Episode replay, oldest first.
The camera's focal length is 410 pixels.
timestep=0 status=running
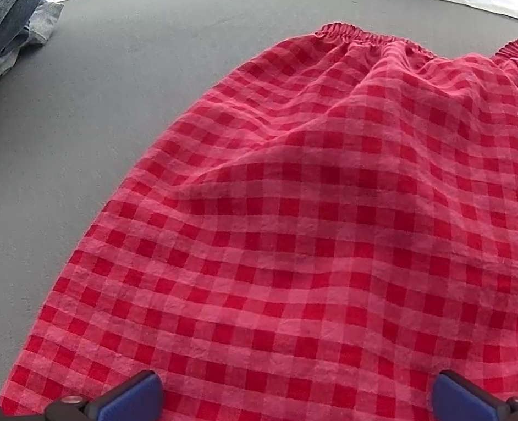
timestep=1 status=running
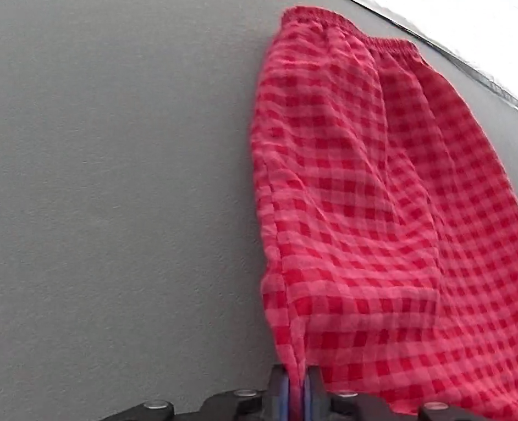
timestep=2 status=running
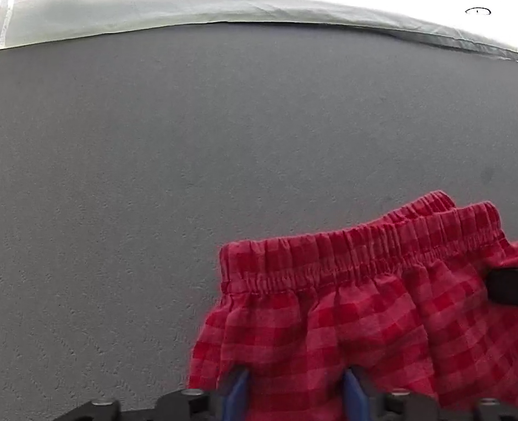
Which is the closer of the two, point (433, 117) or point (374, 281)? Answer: point (374, 281)
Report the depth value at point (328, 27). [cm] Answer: 36.0 cm
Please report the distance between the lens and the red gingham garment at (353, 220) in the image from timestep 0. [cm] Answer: 16.6 cm
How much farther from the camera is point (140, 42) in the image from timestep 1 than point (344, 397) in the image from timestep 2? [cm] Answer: 15.4 cm
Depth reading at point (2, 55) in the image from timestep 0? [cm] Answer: 32.0 cm
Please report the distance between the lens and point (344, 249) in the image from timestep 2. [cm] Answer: 16.7 cm
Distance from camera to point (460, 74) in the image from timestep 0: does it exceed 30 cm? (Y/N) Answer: N
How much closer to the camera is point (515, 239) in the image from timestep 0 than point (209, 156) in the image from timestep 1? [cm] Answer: 9.8 cm
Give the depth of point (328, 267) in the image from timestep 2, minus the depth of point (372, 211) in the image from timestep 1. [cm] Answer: -6.7 cm
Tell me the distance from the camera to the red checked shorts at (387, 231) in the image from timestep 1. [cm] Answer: 23.1 cm
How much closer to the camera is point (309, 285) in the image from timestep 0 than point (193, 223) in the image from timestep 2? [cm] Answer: 5.7 cm
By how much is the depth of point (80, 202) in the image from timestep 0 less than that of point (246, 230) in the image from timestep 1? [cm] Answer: 4.2 cm
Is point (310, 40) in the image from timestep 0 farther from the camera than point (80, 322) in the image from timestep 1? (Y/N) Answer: Y
